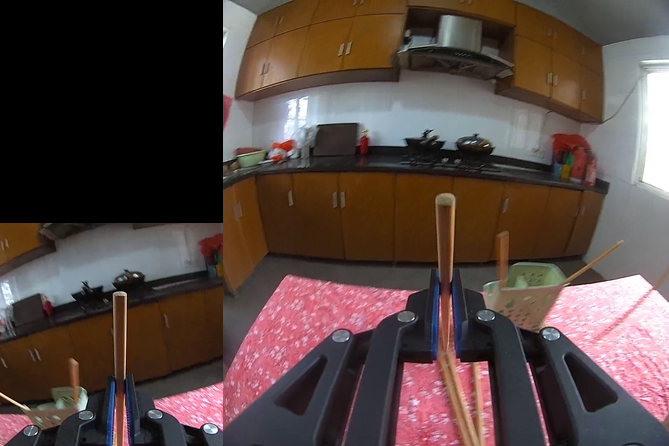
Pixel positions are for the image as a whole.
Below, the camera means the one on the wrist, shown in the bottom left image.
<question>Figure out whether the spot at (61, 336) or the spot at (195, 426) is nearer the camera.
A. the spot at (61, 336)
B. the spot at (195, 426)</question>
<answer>B</answer>
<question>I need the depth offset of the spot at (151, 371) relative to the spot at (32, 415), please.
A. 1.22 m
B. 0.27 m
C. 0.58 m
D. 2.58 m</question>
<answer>A</answer>
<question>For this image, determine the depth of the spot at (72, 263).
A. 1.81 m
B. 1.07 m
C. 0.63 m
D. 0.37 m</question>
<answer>A</answer>
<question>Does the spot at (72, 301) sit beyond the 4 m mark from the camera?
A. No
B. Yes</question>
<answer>A</answer>
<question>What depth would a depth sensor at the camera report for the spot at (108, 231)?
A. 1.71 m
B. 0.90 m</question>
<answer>A</answer>
